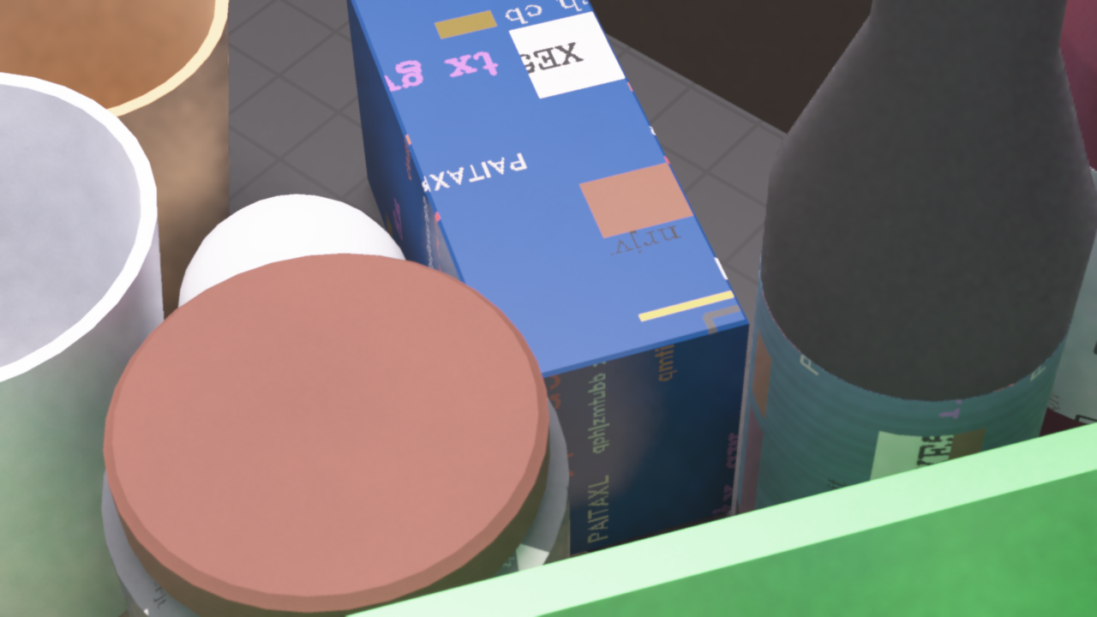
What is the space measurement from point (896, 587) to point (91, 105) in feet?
0.64

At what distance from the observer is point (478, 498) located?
368 mm

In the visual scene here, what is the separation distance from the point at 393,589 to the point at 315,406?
4.2 cm

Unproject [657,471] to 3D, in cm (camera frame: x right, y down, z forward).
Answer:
(2.5, 3.8, 47.6)

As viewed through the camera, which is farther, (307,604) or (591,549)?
(591,549)

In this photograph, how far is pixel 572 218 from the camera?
463mm

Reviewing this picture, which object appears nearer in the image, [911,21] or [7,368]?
[911,21]

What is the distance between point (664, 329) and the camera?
44.2 cm

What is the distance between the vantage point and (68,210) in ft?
1.50

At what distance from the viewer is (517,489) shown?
37.0 centimetres

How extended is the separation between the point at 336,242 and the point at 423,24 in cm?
6.2

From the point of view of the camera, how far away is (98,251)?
46.2 cm

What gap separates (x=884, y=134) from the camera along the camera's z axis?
13.63 inches

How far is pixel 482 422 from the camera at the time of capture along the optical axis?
37.9cm

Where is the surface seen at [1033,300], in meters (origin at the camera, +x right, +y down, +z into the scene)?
(0.085, -0.001, 0.360)

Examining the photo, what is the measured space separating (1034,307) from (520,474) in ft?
0.31

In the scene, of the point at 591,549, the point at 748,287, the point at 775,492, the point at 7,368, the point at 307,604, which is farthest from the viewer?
the point at 748,287
